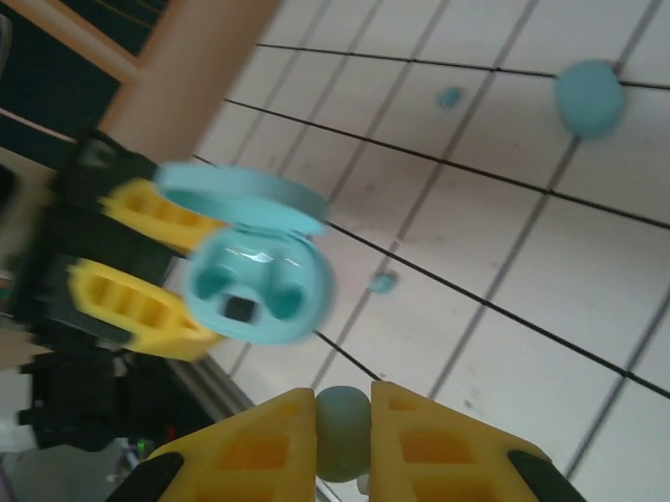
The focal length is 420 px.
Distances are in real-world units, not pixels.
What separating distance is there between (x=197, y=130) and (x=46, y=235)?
21.44 inches

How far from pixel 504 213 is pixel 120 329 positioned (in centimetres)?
29.3

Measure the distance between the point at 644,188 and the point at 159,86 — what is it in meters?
0.644

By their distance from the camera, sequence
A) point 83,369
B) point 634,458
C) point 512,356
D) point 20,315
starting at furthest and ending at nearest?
1. point 83,369
2. point 512,356
3. point 634,458
4. point 20,315

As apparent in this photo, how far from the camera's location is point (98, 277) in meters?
0.160

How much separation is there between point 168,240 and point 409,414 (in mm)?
136

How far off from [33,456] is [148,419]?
275 mm

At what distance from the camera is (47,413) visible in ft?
1.161

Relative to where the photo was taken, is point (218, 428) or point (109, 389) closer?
point (218, 428)

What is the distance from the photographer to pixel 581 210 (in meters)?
0.307

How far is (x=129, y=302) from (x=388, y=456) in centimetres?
13.2

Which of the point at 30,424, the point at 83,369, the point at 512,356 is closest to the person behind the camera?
the point at 512,356

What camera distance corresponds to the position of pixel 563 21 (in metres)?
0.366

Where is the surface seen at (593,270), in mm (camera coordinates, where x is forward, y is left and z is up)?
(289, -182, -14)

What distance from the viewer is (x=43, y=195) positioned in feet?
0.571

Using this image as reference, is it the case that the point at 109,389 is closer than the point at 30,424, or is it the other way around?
the point at 30,424

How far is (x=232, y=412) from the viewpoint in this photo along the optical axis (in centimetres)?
43.1

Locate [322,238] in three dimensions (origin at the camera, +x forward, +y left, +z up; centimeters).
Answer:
(44.0, 1.3, 1.3)

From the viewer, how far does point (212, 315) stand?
5.77 inches

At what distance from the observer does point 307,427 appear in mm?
70

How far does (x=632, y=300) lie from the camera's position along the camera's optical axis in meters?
0.270

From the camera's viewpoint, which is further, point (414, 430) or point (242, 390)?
point (242, 390)

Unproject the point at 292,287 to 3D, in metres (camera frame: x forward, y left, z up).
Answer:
(0.143, 0.015, -0.013)
